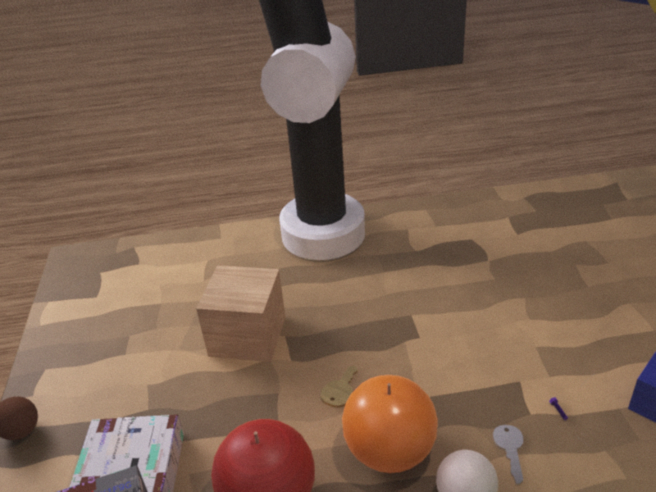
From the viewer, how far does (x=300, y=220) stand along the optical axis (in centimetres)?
71.4

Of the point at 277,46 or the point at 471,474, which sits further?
the point at 277,46

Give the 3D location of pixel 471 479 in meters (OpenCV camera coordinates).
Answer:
(0.097, 0.158, 0.444)

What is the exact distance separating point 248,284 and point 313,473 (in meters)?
0.194

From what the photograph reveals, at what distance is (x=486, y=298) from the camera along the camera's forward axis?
0.647 m

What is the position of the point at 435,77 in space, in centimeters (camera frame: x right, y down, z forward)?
(45.3, -70.8, 275.7)

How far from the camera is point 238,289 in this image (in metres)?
0.588

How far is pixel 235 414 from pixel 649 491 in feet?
1.053

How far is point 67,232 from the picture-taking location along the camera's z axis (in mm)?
1998

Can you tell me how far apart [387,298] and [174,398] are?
8.91 inches

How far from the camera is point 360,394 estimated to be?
483 millimetres

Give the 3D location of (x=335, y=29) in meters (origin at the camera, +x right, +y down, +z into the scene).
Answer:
(0.007, -0.209, 0.631)

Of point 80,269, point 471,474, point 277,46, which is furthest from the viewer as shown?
point 80,269

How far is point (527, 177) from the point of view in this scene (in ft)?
6.826

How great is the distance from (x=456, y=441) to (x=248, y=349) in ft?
0.651

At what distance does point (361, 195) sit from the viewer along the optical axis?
6.754ft

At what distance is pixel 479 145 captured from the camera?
226.6 centimetres

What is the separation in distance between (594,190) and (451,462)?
1.511 feet

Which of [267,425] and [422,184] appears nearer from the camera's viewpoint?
[267,425]

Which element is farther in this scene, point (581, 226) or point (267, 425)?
point (581, 226)

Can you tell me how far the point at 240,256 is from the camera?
0.728 meters

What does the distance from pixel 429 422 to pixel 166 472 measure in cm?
19.6

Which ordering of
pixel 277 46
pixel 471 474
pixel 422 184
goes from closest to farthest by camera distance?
1. pixel 471 474
2. pixel 277 46
3. pixel 422 184
